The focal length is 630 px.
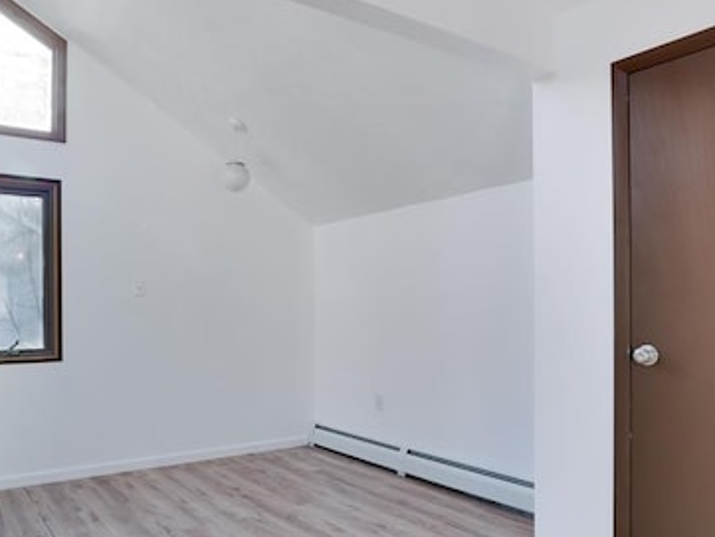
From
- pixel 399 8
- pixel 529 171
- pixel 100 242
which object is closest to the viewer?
pixel 399 8

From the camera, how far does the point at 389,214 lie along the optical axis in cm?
452

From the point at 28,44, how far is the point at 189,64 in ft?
3.89

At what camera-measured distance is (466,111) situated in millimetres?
3284

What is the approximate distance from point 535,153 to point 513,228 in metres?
1.08

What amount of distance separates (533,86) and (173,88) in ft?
8.42

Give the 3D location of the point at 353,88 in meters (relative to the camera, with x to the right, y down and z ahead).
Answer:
(-0.03, -0.96, 3.45)

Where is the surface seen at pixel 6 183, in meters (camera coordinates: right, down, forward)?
(-2.24, -0.54, 3.91)

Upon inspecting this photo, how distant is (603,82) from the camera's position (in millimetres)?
2375

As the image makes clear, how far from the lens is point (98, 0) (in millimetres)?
3715

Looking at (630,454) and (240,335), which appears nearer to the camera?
(630,454)

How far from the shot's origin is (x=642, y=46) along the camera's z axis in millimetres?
2252

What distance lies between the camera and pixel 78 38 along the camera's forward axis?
4159 mm

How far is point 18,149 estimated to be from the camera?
3.95 metres

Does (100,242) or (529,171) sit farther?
(100,242)

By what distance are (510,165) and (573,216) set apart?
3.71ft

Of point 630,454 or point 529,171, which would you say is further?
point 529,171

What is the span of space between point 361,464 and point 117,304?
6.78ft

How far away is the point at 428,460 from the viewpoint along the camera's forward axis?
3.99 m

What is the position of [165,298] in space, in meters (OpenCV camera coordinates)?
(-1.39, 0.22, 4.44)

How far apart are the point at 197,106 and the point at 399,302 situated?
6.36 ft

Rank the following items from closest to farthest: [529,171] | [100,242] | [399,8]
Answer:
[399,8] < [529,171] < [100,242]

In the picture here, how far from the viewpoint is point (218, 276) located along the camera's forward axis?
4.71 meters
